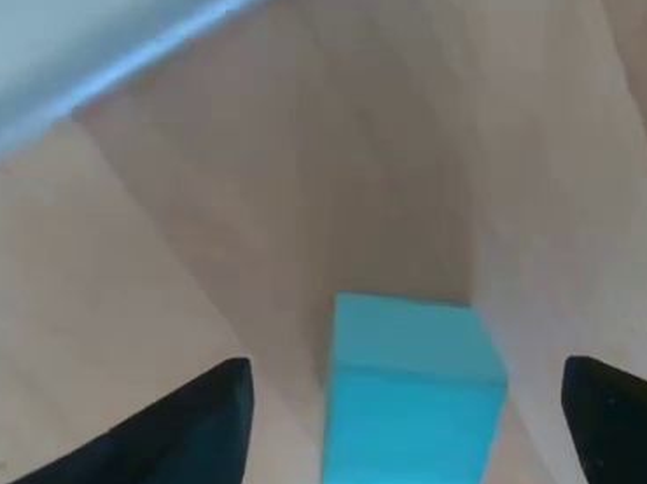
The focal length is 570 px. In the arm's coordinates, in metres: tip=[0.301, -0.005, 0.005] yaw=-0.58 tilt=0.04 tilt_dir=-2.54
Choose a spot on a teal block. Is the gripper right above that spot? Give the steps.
Teal block: at (415, 374)
Going straight down, the gripper lands at: (404, 392)
Error right in the picture ≈ 0.001 m
Error up in the picture ≈ 0.010 m
Picture right, in the arm's axes = (cos(yaw), sin(yaw)) = (cos(-0.58), sin(-0.58)) = (0.836, -0.548)
Picture up, in the arm's axes = (-sin(yaw), cos(yaw)) = (0.548, 0.836)
Move = error right × picture right + error up × picture up = 0.001 × (0.836, -0.548) + 0.010 × (0.548, 0.836) = (0.006, 0.008) m
New position = tip + move = (0.301, -0.005) + (0.006, 0.008) = (0.307, 0.003) m
Length of the move = √(0.006² + 0.008²) = 0.010 m
Lined up (within 0.02 m)? 0.010 < 0.02, so yes
